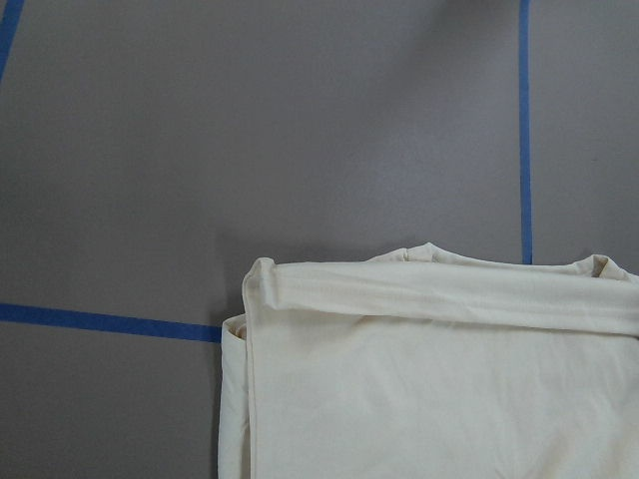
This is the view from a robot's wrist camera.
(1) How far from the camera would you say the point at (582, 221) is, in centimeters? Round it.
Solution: Looks like 40 centimeters.
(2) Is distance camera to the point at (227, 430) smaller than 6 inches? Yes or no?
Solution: No
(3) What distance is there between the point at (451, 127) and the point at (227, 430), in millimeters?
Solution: They're about 286 millimeters apart.
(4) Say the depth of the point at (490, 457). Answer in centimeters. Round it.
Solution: 33 centimeters.
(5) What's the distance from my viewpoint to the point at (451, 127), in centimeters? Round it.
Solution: That's 38 centimeters.
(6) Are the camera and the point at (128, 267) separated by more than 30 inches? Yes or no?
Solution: No
